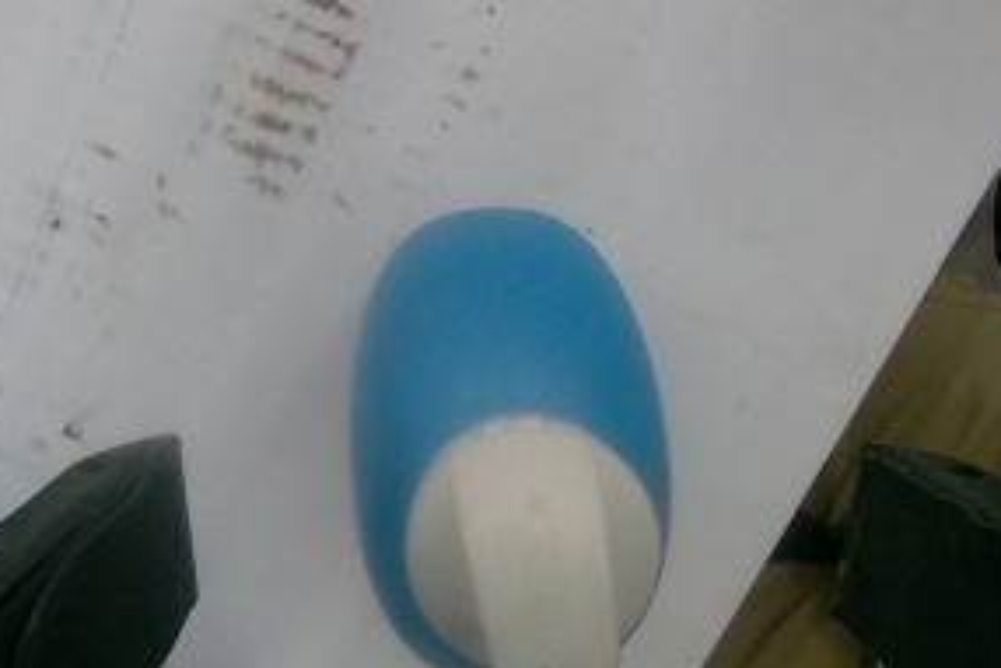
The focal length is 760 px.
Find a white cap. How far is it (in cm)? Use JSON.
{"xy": [537, 564], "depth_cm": 8.8}
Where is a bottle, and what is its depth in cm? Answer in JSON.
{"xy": [502, 351], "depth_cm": 10.8}
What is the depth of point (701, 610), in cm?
29.2
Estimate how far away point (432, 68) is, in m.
0.266
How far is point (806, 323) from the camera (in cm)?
27.7
